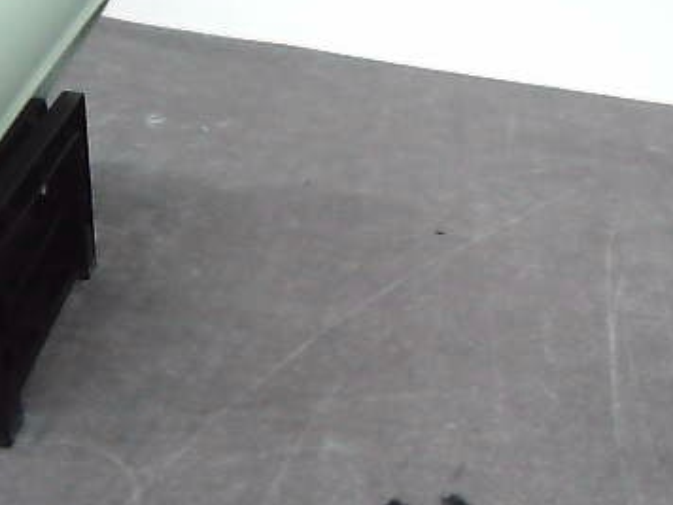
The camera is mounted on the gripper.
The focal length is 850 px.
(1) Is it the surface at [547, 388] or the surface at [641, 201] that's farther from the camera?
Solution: surface at [641, 201]
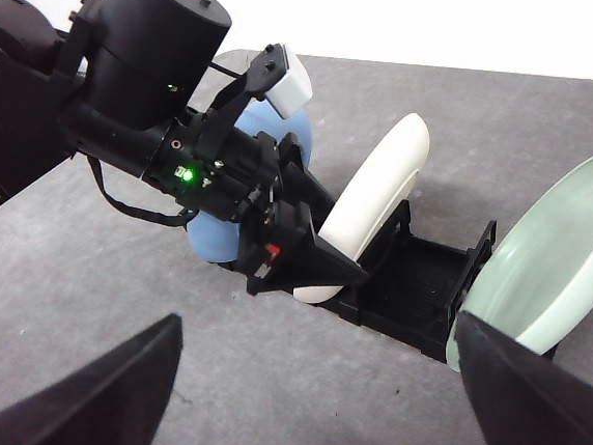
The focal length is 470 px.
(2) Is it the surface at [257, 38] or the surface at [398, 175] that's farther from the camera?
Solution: surface at [257, 38]
